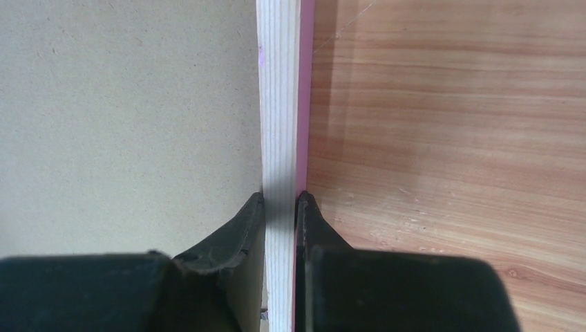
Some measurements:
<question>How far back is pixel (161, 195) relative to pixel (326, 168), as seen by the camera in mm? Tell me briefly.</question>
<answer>Just about 45 mm.</answer>
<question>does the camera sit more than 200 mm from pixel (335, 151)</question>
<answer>no</answer>
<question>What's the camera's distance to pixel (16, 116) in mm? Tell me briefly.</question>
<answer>About 194 mm from the camera.</answer>
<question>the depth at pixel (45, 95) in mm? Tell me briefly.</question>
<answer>Depth: 175 mm.</answer>
